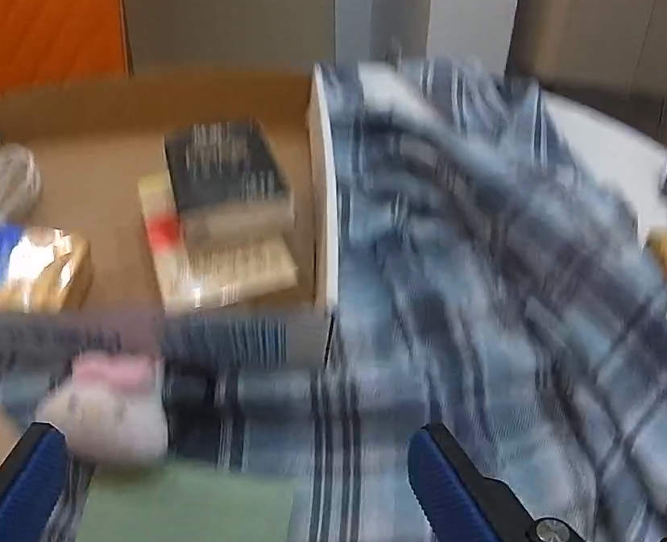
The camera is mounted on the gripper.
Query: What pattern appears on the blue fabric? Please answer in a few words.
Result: Plaid, with crossing stripes
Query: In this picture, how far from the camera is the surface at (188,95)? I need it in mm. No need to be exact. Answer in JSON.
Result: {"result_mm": 289}
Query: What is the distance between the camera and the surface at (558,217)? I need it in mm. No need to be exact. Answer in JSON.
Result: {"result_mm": 220}
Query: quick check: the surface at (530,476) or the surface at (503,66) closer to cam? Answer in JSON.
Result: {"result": "surface at (530,476)"}
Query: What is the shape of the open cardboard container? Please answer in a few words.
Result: Rectangular, with low sides
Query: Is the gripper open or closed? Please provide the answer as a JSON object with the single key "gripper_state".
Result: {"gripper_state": "open"}
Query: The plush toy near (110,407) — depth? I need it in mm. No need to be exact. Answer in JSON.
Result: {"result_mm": 142}
